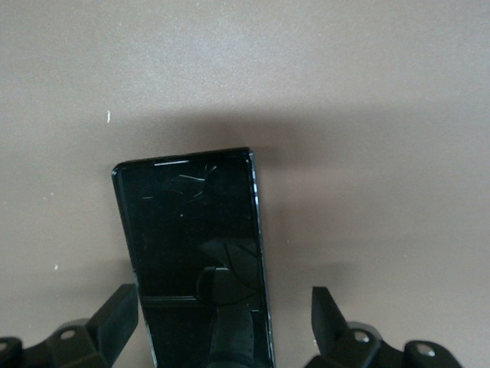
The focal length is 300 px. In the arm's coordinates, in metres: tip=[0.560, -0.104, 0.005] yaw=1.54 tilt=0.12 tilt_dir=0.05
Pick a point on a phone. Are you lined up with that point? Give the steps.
Phone: pixel (189, 206)
Where the gripper would land: (227, 293)
Gap right in the picture ≈ -0.018 m
Gap up in the picture ≈ 0.051 m
Picture right, in the arm's axes = (cos(yaw), sin(yaw)) = (cos(1.54), sin(1.54)) = (0.031, 1.000)
Picture up, in the arm's axes = (-sin(yaw), cos(yaw)) = (-1.000, 0.031)
Move = gap right * picture right + gap up * picture up = -0.018 * (0.031, 1.000) + 0.051 * (-1.000, 0.031) = (-0.052, -0.016) m
Target = tip + move = (0.560, -0.104) + (-0.052, -0.016) = (0.508, -0.120) m
Distance to move = sqrt((-0.052)^2 + (-0.016)^2) = 0.054 m
Lined up (within 0.02 m)? 0.054 >= 0.02, so no
